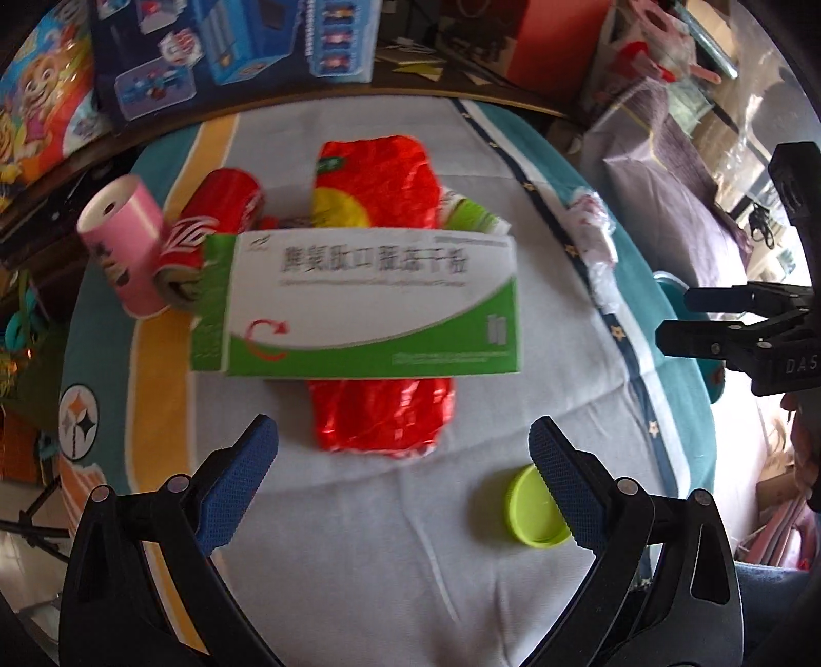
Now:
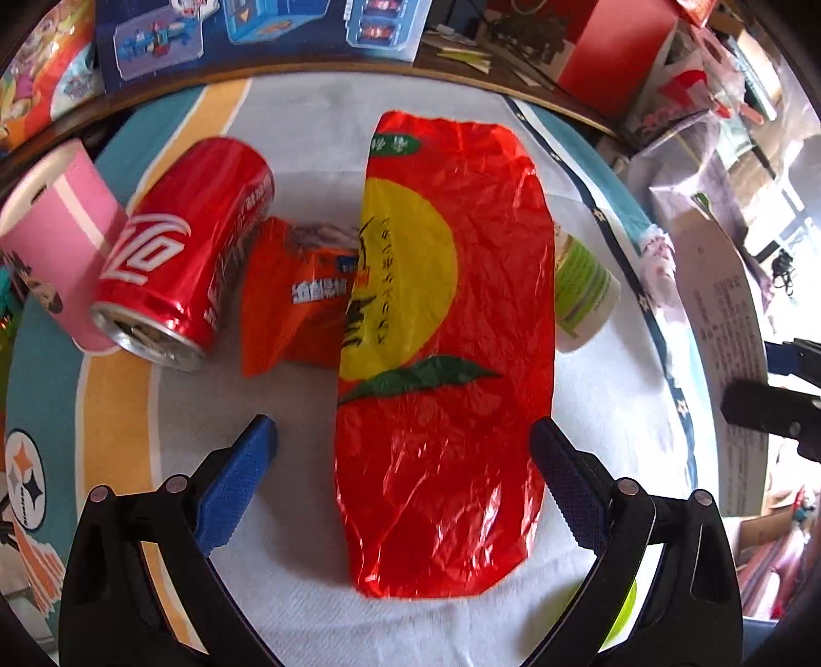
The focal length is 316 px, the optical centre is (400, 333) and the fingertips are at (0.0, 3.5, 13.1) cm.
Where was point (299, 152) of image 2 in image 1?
[281, 171]
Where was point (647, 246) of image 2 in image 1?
[575, 204]
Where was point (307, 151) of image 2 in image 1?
[287, 170]
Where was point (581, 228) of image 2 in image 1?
[507, 199]
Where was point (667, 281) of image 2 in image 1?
[588, 229]
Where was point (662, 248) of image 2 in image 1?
[587, 203]
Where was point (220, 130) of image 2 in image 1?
[220, 161]
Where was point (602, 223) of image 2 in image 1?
[531, 192]
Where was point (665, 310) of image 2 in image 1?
[591, 254]
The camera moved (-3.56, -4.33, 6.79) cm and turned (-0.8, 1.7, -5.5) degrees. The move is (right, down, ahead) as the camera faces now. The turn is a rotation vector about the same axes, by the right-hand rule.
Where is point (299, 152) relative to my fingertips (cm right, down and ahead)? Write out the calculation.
In image 1: (281, 171)
Lens distortion: too large to triangulate
Estimated depth ≈ 19.1 cm
Right of the camera ≈ -7.3 cm
Down from the camera ≈ -13.0 cm
Offset = (right, down, depth) - fingertips = (-7.3, -13.0, 19.1) - (0.0, 3.5, 13.1) = (-7.3, -16.5, 6.0) cm
Is that point where the fingertips would close? no
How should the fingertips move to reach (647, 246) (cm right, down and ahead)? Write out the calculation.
In image 1: (575, 204)
Lens distortion: too large to triangulate
Estimated depth ≈ 20.8 cm
Right of the camera ≈ 21.9 cm
Down from the camera ≈ -7.7 cm
Offset = (right, down, depth) - fingertips = (21.9, -7.7, 20.8) - (0.0, 3.5, 13.1) = (21.9, -11.2, 7.7) cm
Is that point where the fingertips would close? no
